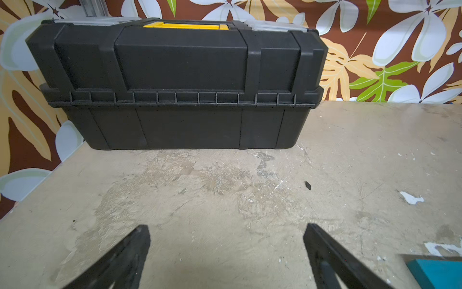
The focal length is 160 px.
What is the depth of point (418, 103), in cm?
55.2
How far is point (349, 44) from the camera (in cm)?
45.1
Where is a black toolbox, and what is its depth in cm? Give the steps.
Pixel: (175, 87)
Opposite edges: (41, 84), (319, 83)
Apparent span = √((319 - 41)² + (84 - 83)²) = 278 px
Real span ≈ 39.1 cm
Distance = focal length · real span / apparent span = 160 · 39.1 / 278 = 22.5 cm
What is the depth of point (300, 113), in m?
0.261
